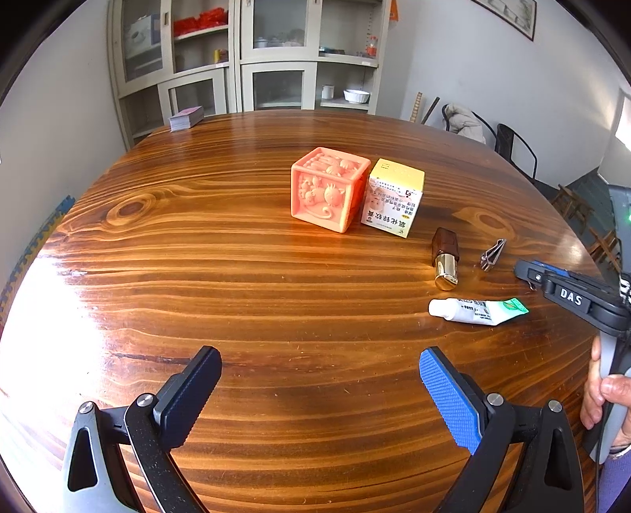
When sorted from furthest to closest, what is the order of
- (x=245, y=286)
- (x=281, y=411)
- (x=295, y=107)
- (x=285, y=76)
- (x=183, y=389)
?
1. (x=295, y=107)
2. (x=285, y=76)
3. (x=245, y=286)
4. (x=281, y=411)
5. (x=183, y=389)

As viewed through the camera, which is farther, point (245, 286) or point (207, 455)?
point (245, 286)

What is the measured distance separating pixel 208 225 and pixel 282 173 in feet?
0.378

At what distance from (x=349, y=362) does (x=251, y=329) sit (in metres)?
0.063

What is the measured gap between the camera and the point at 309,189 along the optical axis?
0.194 meters

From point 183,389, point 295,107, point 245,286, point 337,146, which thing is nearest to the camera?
point 183,389

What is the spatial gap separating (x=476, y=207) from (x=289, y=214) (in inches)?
9.57

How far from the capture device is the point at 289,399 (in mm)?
115

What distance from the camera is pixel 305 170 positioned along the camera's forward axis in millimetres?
181

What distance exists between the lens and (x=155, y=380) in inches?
4.43

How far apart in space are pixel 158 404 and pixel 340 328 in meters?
0.113

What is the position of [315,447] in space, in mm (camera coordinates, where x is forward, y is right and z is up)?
(97, 0, -97)

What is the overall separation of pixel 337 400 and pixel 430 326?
0.082 metres

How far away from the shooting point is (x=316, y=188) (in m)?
0.190

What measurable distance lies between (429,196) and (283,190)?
174mm

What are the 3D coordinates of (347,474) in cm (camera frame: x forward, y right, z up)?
(8.6, 1.6, -10.9)

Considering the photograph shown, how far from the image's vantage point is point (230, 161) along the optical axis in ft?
1.007

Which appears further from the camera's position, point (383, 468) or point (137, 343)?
point (137, 343)

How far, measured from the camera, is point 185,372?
7.7 cm

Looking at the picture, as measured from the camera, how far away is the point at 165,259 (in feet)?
0.591

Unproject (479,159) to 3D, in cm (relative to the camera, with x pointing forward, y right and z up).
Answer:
(42.7, 36.4, 22.6)

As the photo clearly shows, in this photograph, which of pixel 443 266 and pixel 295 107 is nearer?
pixel 443 266

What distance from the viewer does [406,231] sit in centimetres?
20.1
